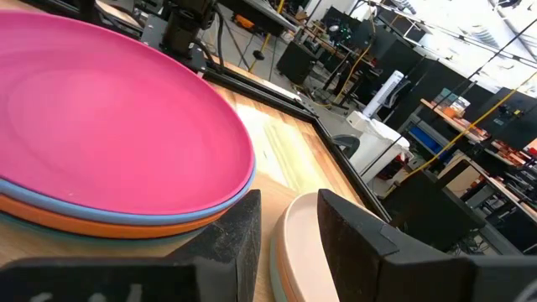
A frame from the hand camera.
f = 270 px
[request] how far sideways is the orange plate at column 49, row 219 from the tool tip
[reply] About 10.3 centimeters to the left, I think.
